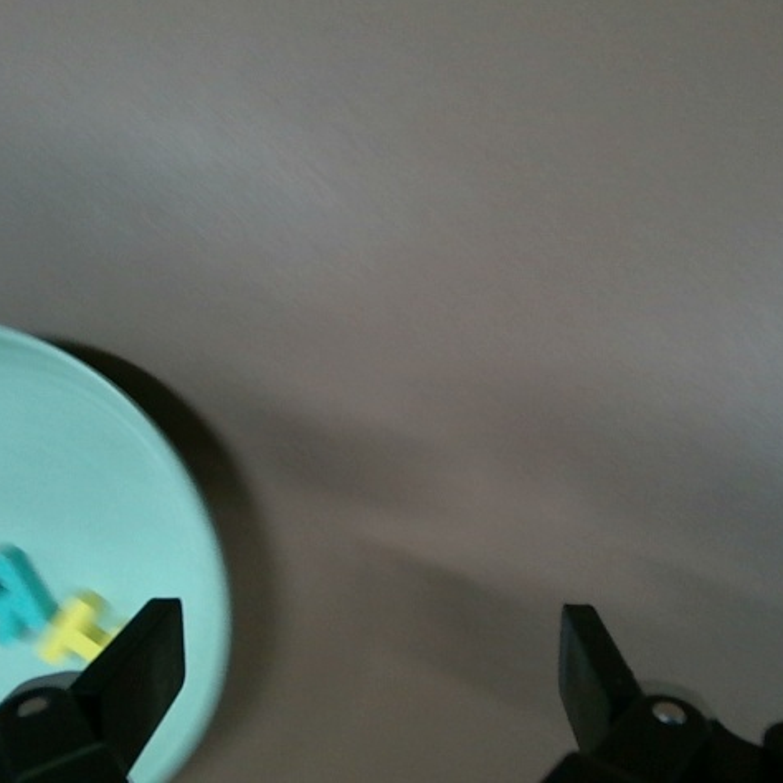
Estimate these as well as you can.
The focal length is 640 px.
hand lateral shift for the mint green plate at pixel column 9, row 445:
5.9 inches to the left
the mint green plate range from camera:
9.8 inches
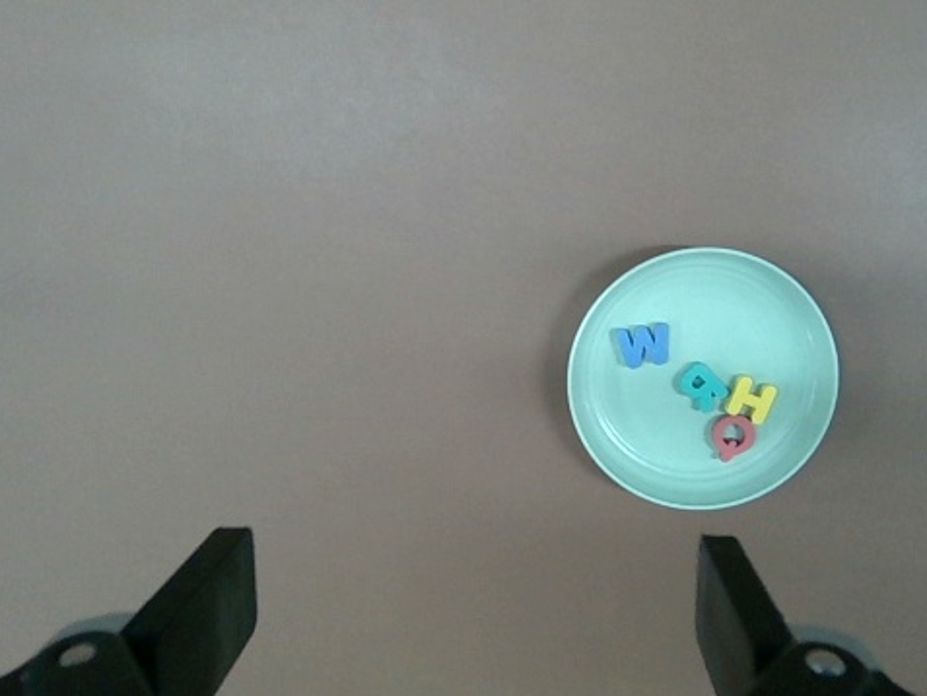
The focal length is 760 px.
hand lateral shift for the mint green plate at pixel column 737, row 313:
6.7 inches to the right
the mint green plate range from camera:
22.5 inches
